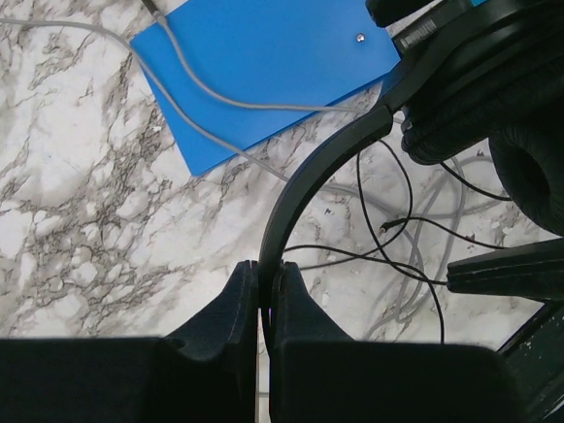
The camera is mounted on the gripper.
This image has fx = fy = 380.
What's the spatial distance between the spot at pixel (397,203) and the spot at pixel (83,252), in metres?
0.333 metres
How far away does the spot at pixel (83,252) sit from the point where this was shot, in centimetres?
41.1 centimetres
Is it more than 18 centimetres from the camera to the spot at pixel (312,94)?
yes
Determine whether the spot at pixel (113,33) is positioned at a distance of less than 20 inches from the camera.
yes
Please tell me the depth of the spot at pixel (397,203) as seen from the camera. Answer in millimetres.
367 millimetres
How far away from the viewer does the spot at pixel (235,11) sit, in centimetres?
37.0 centimetres
